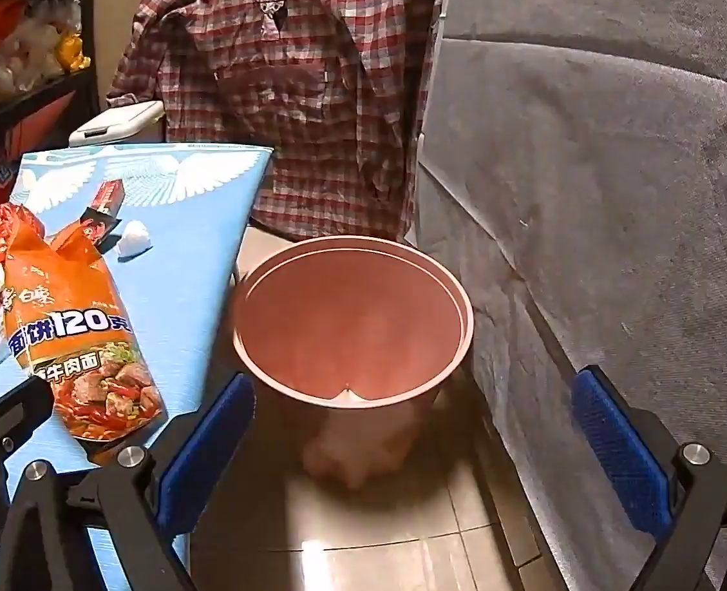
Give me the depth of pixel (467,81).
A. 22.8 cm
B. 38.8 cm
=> B.
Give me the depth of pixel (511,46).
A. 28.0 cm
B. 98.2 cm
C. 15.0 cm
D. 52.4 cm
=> A.
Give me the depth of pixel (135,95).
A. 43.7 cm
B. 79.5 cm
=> B.
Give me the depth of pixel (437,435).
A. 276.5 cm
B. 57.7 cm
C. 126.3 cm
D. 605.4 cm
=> B.
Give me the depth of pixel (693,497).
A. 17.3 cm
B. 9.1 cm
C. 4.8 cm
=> C.
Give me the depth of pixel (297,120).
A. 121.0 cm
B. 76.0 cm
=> B.
